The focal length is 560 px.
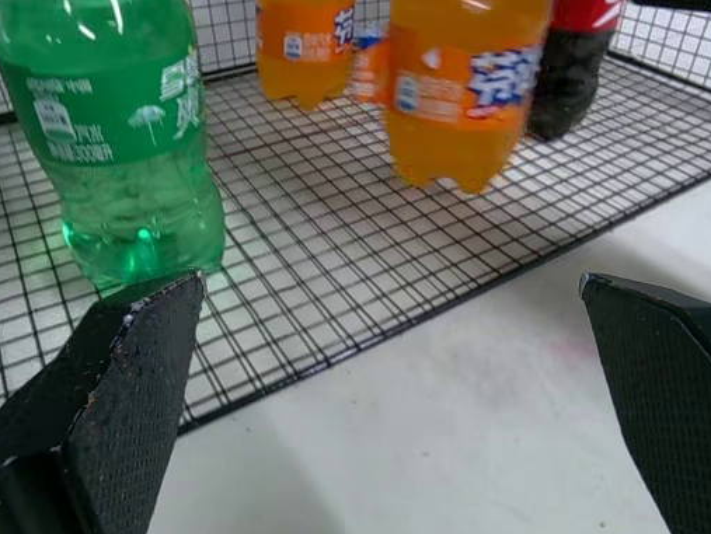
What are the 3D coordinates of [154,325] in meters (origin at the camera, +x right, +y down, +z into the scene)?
(-0.029, 0.009, 0.080)

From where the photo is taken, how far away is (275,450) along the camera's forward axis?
0.592ft

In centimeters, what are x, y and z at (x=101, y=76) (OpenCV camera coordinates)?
(-7.8, -5.9, 16.5)

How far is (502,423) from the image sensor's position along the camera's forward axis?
0.629 ft

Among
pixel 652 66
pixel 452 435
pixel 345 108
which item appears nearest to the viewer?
pixel 452 435

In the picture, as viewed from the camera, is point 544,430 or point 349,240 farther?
point 349,240

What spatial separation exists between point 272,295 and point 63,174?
0.094 meters

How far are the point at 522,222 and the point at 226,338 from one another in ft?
0.509

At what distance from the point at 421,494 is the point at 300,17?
270mm

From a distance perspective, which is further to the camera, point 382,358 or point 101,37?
point 382,358

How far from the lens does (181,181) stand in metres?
0.202

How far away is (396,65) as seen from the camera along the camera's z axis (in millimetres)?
239

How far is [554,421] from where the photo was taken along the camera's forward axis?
0.633 ft

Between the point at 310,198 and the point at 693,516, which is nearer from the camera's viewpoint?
the point at 693,516

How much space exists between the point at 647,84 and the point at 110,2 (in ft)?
1.296

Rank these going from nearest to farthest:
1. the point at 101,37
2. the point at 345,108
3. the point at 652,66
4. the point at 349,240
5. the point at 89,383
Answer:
the point at 89,383 → the point at 101,37 → the point at 349,240 → the point at 345,108 → the point at 652,66

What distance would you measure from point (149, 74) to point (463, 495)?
16.4 centimetres

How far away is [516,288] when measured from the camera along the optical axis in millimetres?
243

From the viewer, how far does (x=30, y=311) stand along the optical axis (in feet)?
0.738

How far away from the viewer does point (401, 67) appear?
9.29 inches

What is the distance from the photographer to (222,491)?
169mm

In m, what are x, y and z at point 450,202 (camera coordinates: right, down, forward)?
(0.050, -0.034, 0.292)

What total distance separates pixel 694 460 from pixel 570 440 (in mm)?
123
